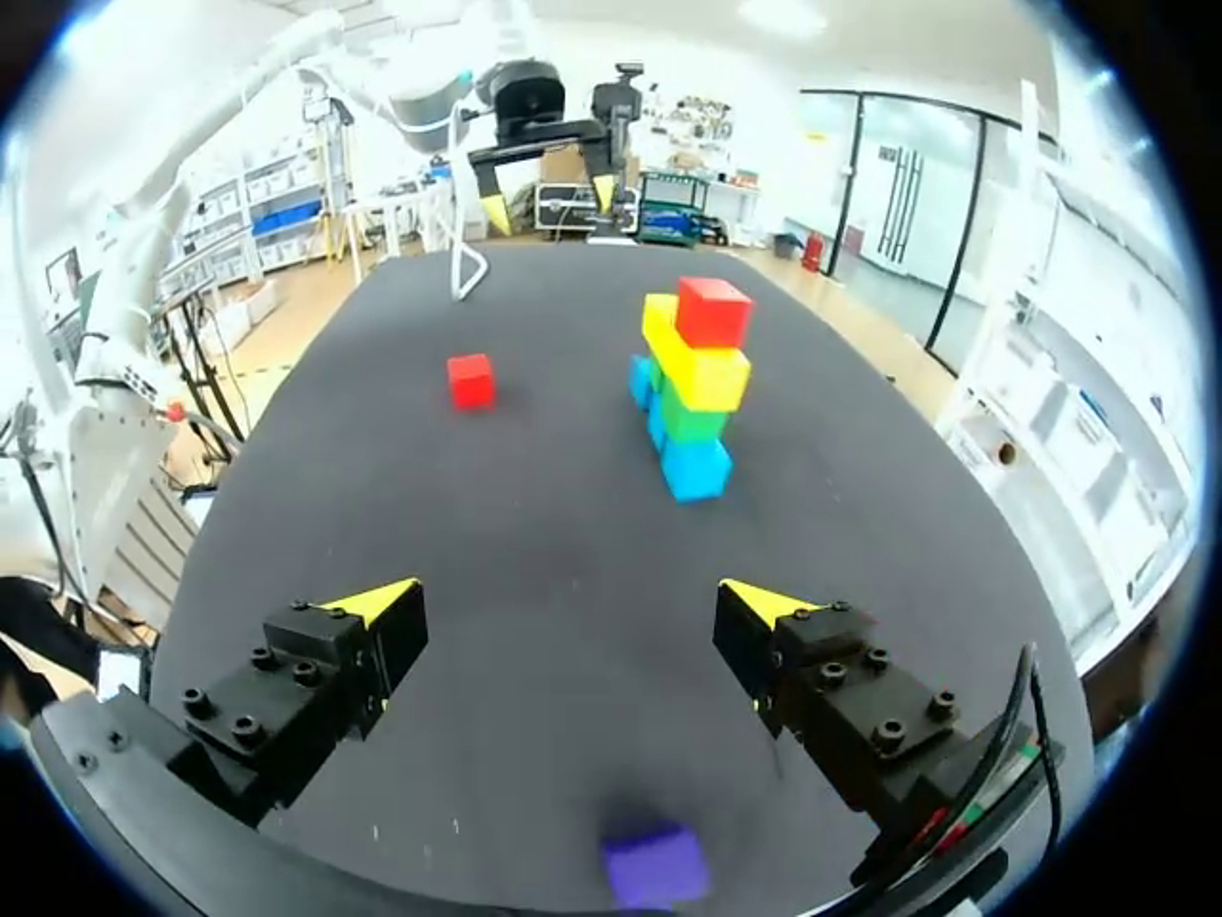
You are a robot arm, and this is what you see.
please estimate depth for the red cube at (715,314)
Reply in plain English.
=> It's 18.8 centimetres away.
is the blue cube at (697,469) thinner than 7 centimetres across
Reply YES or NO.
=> YES
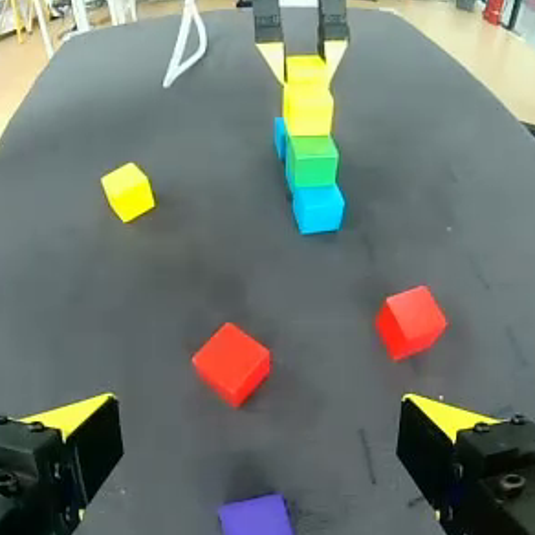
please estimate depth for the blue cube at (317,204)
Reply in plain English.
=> It's 27.1 centimetres away.
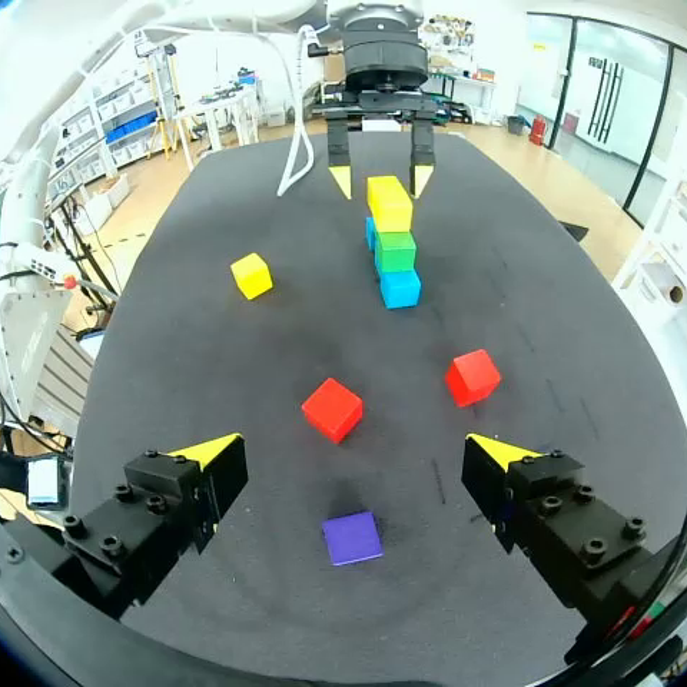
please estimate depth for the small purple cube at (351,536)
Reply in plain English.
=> It's 14.7 centimetres away.
